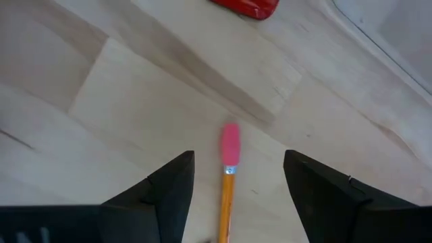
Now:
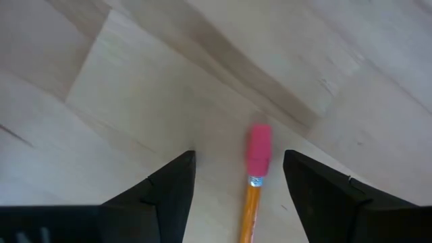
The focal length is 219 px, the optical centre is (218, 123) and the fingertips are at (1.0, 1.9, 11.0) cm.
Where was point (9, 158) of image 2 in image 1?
[12, 161]
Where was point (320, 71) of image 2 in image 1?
[273, 81]
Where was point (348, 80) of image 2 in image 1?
[296, 87]
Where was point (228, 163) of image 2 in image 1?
[206, 156]
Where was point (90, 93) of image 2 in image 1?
[90, 105]
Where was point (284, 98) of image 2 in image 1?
[248, 102]
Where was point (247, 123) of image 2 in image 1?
[219, 122]
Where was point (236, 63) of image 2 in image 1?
[209, 76]
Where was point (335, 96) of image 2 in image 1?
[287, 100]
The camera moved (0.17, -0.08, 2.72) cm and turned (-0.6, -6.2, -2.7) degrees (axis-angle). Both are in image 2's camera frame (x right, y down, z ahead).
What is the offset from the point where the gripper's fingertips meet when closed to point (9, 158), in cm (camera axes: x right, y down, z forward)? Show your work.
In image 1: (12, 161)
Lens distortion: small
Corrected for the turn = (12, 161) rotated by (0.6, 6.2, 2.7) degrees = (52, 147)
Parallax in x = 52 - 9 = 43 px
Pixels from centre = 52 - 218 = -166 px
Depth = (focal length * move right - pixels from centre * move ahead) / parallax = (219 * 0.17 - (-166) * 2.72) / 43 = (37.23 - (-451.52)) / 43 = 488.75 / 43 = 11.4 cm
Right of the camera = (x - centre x) * depth / focal length = (9 - 218) * 11.4 / 219 = -10.9 cm
Down from the camera = (y - centre y) * depth / focal length = (158 - 123) * 11.4 / 219 = 1.8 cm
Offset = (right, down, depth) - fingertips = (-10.9, 1.8, 11.4) - (1.0, 1.9, 11.0) = (-11.9, -0.1, 0.4) cm
Between the fingers? no
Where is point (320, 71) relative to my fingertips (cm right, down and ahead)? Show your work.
In image 1: (273, 81)
Lens distortion: small
Corrected for the turn = (273, 81) rotated by (0.6, 6.2, 2.7) degrees = (301, 80)
Parallax in x = 301 - 320 = -19 px
Pixels from centre = 301 - 218 = 83 px
Depth = (focal length * move right - pixels from centre * move ahead) / parallax = (219 * 0.17 - 83 * 2.72) / (-19) = (37.23 - 225.76) / (-19) = -188.53 / (-19) = 9.9 cm
Right of the camera = (x - centre x) * depth / focal length = (320 - 218) * 9.9 / 219 = 4.6 cm
Down from the camera = (y - centre y) * depth / focal length = (71 - 123) * 9.9 / 219 = -2.4 cm
Offset = (right, down, depth) - fingertips = (4.6, -2.4, 9.9) - (1.0, 1.9, 11.0) = (3.6, -4.3, -1.1) cm
Between the fingers? no
